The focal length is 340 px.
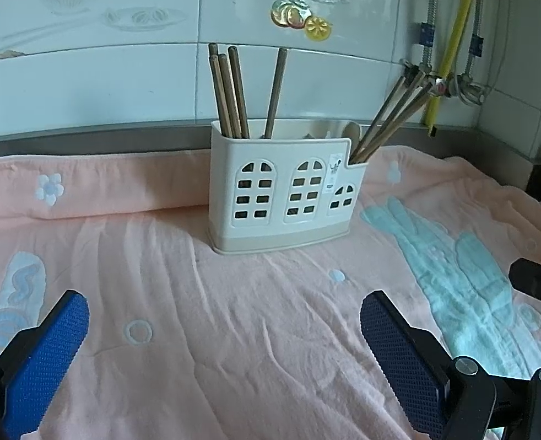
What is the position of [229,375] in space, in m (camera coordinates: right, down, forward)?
(-0.031, 0.131, 0.262)

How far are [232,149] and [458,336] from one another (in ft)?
1.037

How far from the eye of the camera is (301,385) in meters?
0.263

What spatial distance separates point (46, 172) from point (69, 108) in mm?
90

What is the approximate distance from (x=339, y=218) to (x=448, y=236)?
203 millimetres

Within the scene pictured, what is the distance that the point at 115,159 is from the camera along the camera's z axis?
0.401 meters

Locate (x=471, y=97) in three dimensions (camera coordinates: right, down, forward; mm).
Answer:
(398, -225, 544)

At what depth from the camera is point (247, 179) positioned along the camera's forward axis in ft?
1.152

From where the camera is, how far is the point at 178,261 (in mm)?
371

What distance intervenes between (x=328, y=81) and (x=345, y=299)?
1.080 feet

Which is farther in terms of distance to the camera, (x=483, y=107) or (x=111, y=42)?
(x=483, y=107)

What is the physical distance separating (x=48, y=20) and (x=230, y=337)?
16.67 inches

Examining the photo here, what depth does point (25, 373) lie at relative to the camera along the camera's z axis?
61 millimetres

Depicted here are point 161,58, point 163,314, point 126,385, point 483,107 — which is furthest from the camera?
point 483,107

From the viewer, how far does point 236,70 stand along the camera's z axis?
0.863ft

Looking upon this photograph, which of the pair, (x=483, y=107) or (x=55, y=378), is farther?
(x=483, y=107)

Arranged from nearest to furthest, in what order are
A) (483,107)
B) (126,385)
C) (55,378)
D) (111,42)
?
(55,378) → (126,385) → (111,42) → (483,107)

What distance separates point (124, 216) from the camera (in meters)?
0.421

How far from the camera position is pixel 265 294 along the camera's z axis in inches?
13.79

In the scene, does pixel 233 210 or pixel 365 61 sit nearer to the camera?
pixel 233 210

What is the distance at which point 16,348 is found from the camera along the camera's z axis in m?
0.067

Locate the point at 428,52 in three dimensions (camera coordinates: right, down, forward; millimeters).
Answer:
(283, -279, 489)

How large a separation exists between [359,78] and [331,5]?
0.431ft
